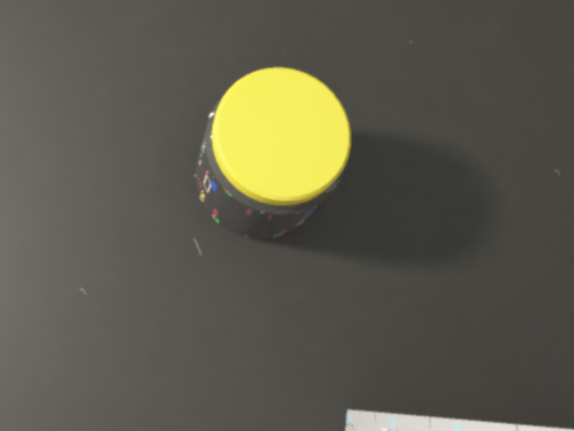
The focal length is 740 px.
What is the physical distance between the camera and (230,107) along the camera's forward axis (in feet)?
1.42

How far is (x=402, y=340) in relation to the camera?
1.726ft

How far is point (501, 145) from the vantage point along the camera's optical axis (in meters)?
0.58

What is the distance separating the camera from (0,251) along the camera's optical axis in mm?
484

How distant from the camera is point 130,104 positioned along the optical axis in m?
0.53

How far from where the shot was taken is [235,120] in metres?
0.43

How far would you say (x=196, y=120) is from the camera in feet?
1.75

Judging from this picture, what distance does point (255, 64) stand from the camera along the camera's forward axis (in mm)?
552

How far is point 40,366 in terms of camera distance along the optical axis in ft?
1.55

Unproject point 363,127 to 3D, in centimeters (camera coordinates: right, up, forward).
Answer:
(5.7, 6.6, 55.8)

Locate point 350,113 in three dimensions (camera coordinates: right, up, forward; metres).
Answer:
(0.047, 0.076, 0.559)

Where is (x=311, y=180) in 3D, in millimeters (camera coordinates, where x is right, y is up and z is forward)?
(14, 20, 434)
